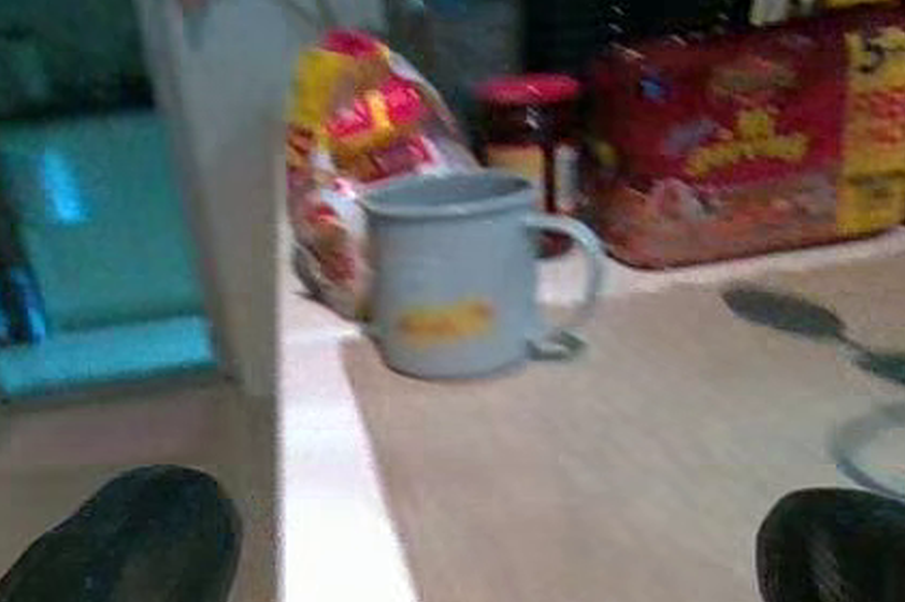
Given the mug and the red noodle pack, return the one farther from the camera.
The red noodle pack.

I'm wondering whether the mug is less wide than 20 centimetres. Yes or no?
Yes.

